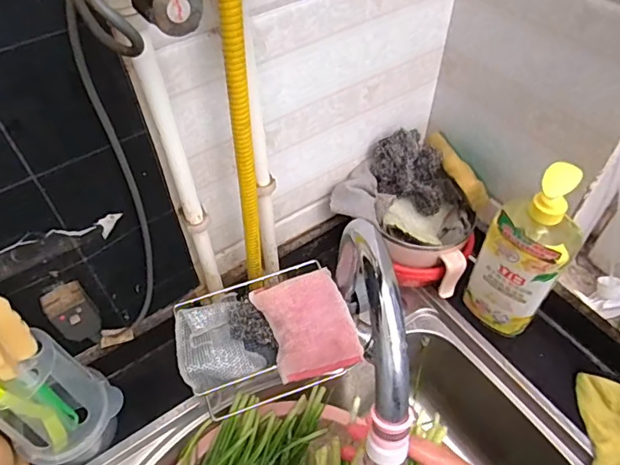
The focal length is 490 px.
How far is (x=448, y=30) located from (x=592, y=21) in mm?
188

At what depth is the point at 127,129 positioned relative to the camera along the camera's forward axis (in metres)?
0.450

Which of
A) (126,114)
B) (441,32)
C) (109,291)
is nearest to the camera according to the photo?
(126,114)

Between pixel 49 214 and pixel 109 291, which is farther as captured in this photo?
pixel 109 291

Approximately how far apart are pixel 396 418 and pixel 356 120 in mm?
415

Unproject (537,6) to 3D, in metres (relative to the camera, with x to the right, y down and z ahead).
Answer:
(0.242, -0.240, 0.523)

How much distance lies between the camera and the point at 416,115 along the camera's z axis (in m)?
0.714

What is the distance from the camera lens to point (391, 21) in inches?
22.43

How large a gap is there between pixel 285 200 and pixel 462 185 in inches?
9.40

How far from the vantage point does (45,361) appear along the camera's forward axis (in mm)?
489

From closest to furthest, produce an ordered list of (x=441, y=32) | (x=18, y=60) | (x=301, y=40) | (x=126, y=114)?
(x=18, y=60) < (x=126, y=114) < (x=301, y=40) < (x=441, y=32)

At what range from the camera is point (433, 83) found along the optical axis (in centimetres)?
69.5

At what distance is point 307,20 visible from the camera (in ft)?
1.633

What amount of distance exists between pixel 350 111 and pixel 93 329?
40.4 centimetres

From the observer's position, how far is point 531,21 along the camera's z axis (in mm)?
537

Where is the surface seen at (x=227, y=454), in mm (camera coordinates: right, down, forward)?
(-106, 283, 618)

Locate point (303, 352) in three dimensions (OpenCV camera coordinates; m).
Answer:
(-0.007, 0.121, 0.491)

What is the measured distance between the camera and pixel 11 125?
38.9 cm

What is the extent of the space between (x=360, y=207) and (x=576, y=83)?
0.285 metres

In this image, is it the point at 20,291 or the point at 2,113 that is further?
the point at 20,291

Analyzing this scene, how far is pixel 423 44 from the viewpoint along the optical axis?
624 millimetres

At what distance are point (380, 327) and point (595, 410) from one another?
17.15 inches

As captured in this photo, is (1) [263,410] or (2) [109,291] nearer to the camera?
(2) [109,291]
